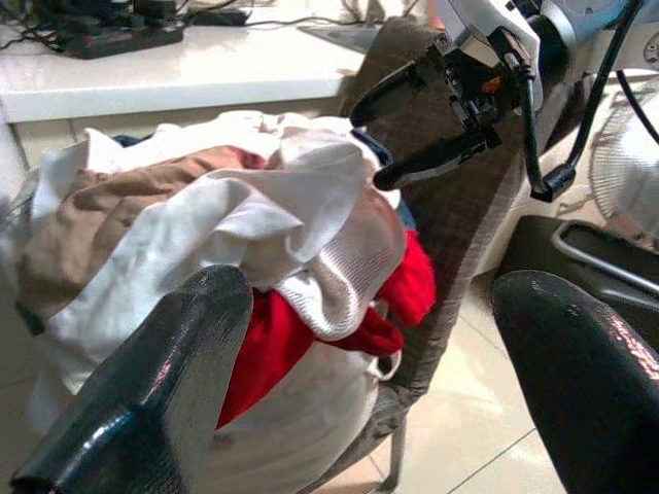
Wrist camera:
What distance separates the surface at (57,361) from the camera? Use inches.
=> about 10.4 inches
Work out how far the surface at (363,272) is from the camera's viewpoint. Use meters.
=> about 0.315 meters
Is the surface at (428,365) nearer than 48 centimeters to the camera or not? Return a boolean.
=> false
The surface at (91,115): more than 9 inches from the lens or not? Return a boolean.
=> true
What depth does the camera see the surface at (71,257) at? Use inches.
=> about 10.2 inches
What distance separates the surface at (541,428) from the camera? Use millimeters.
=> about 82 millimeters
